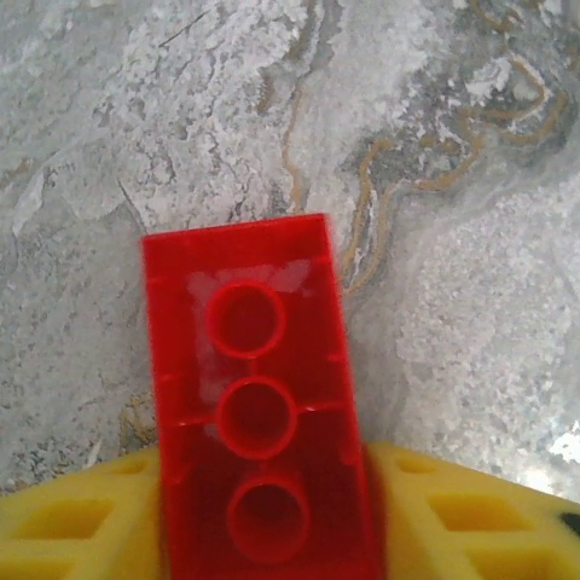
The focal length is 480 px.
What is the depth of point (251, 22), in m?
0.108
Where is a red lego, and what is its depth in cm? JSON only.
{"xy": [265, 489], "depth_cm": 8.2}
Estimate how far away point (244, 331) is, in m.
0.085
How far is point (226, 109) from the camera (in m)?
0.106
